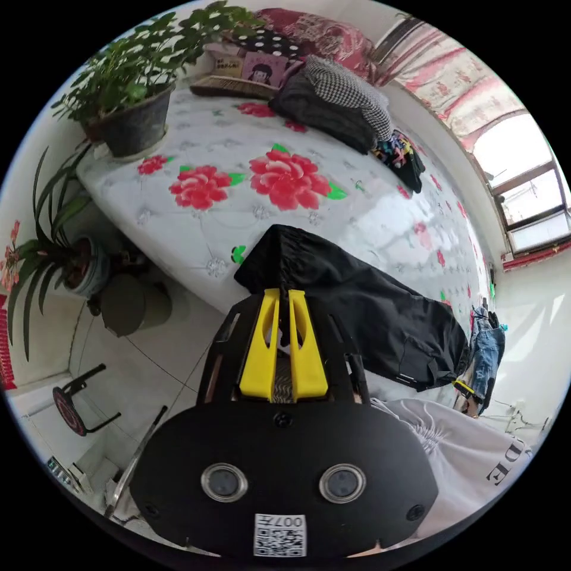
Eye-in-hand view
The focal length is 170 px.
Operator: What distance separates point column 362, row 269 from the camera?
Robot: 14.8 inches
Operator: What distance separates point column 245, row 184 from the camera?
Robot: 13.2 inches
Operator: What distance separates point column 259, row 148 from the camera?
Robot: 14.2 inches
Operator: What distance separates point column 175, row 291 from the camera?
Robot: 41.6 inches
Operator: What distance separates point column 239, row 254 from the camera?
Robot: 11.9 inches
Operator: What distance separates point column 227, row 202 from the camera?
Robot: 12.4 inches
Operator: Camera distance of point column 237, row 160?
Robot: 13.3 inches
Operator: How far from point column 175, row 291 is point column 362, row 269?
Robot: 47.3 inches
